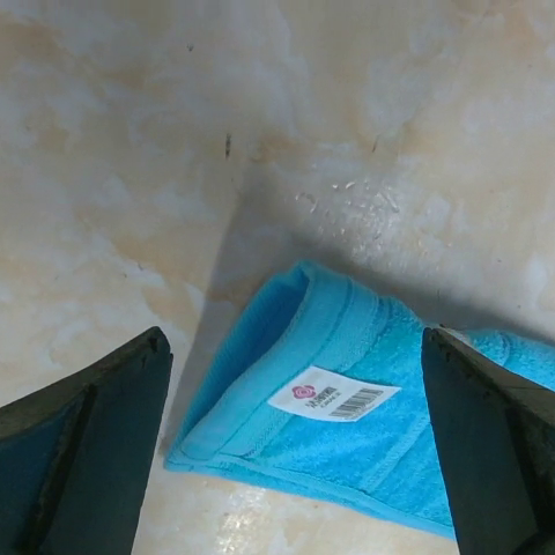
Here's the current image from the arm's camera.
Input: What distance is the small white label @ (322, 396) from the robot's fingertips?
Output: The fingertips are 5.2 cm from the small white label @ (322, 396).
Input: Find: distance between gripper tips and the turquoise towel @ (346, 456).
Output: Around 11.0 cm, I'd say.
